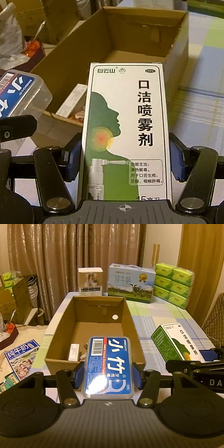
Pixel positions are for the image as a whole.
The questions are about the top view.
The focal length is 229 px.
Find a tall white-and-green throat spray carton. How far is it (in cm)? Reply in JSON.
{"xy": [125, 131], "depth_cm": 12.4}
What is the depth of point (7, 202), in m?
0.053
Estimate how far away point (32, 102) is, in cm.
18.1
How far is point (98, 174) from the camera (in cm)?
11.0
